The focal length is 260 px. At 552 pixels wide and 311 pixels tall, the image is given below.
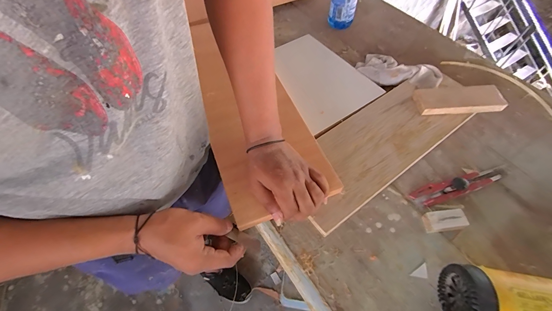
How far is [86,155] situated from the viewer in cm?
24.2

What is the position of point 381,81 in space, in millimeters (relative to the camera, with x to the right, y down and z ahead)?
(216, -150, 532)

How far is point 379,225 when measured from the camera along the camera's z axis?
390 mm

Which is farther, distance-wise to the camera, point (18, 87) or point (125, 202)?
point (125, 202)

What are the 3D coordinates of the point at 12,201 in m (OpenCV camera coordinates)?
(-0.257, 0.045, 0.253)

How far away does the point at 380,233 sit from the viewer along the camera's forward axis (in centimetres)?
38.4

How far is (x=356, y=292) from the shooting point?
0.339 m

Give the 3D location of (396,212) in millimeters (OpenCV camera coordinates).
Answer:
(188, 88, 406)

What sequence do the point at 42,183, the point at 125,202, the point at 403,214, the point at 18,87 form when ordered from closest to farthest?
1. the point at 18,87
2. the point at 42,183
3. the point at 125,202
4. the point at 403,214

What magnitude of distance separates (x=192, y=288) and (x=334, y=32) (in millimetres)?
1059

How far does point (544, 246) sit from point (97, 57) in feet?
1.937

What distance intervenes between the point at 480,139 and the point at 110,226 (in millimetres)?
607

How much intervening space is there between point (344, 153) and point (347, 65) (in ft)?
0.749

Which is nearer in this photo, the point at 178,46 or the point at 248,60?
the point at 178,46

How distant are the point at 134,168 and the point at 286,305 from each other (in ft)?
3.120

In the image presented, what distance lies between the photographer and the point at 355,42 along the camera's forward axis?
2.080ft

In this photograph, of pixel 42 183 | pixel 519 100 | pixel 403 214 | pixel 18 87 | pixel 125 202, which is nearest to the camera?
pixel 18 87

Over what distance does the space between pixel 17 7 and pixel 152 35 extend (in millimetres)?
76

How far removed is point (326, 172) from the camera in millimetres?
395

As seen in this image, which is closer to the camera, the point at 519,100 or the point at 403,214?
the point at 403,214

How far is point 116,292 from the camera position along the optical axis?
1.051 meters

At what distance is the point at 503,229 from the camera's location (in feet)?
1.295

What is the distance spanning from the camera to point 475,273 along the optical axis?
29.4 centimetres
